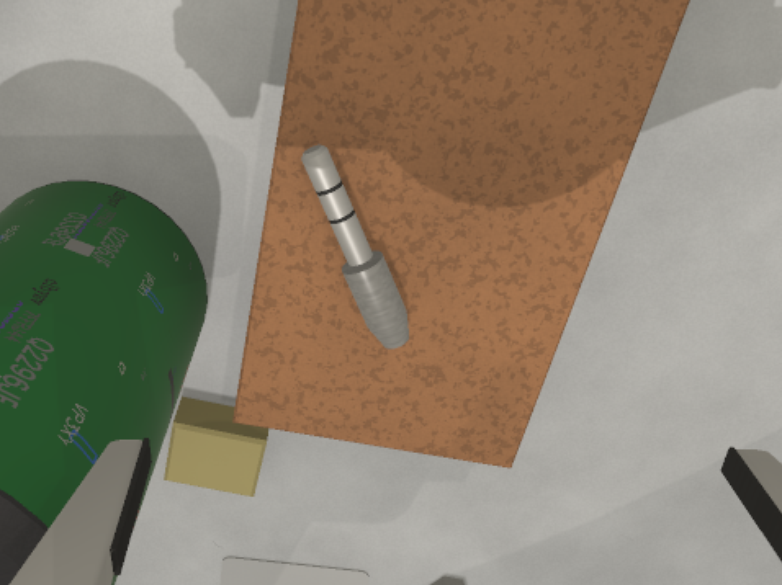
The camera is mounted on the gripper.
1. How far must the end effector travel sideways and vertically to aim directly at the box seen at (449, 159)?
1.2 cm to the right; 2.1 cm up
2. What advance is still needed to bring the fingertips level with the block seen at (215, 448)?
8.9 cm
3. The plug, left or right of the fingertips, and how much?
0.9 cm to the left
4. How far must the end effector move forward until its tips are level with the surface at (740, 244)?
10.2 cm
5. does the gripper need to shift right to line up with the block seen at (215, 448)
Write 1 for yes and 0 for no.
0
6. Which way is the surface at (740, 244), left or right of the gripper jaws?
right
